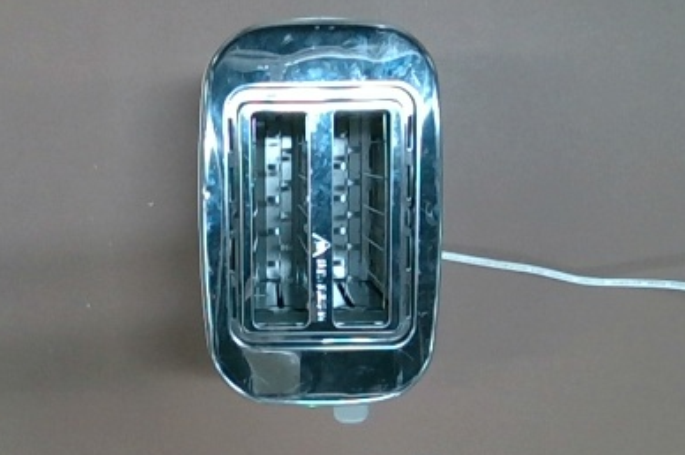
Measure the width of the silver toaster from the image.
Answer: 15.3 cm
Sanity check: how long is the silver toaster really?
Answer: 24.7 cm
